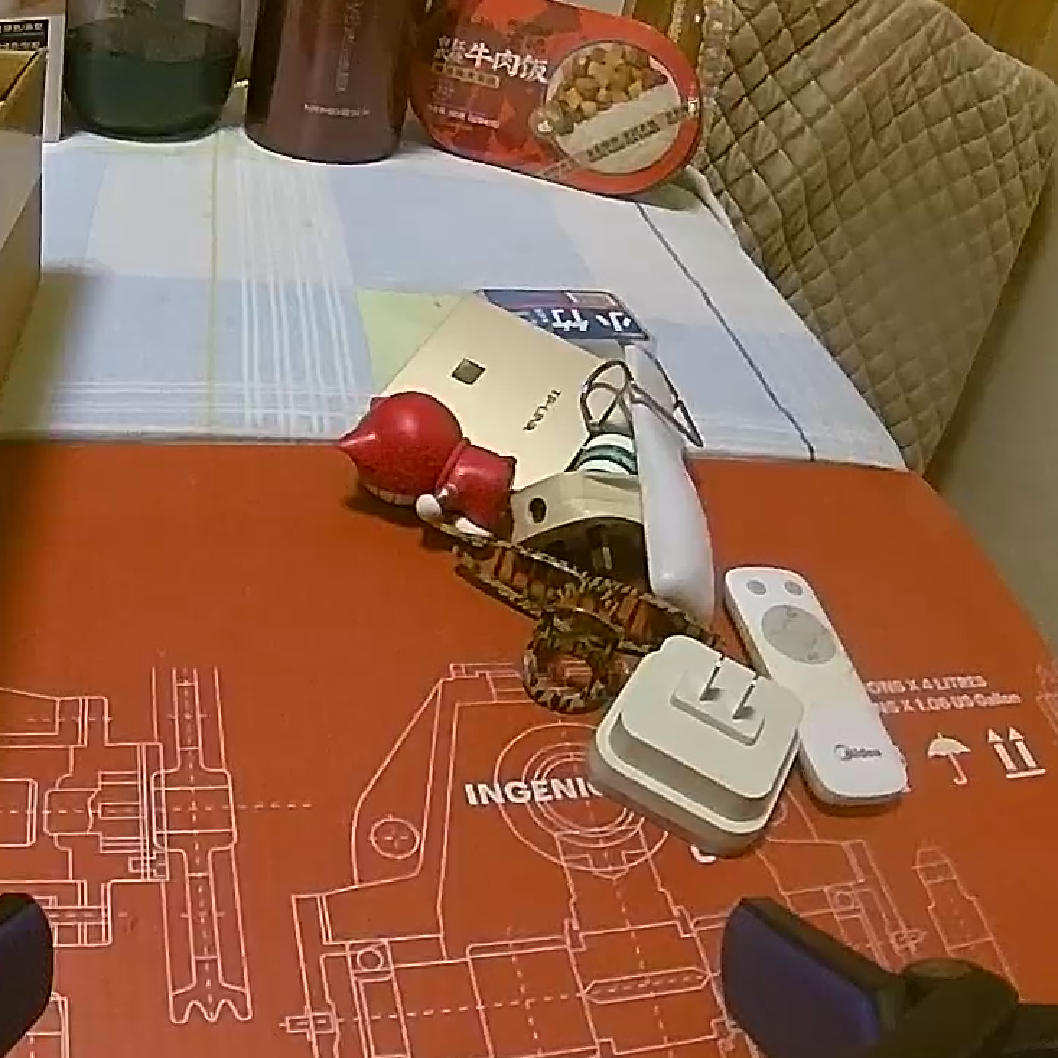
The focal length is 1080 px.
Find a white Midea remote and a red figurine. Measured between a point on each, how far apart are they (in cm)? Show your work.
White Midea remote: at (855, 761), depth ≈ 35.9 cm
Red figurine: at (406, 448), depth ≈ 41.3 cm
Gap across the image ≈ 19.9 cm
Depth gap = 41.3 − 35.9 = 5.4 cm
Straight-line distance = √(gap across the image² + depth gap²) = √(19.9² + 5.4²) = 20.6 cm
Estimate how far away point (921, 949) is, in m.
0.322
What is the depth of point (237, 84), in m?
0.733
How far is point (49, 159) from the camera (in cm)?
62.8
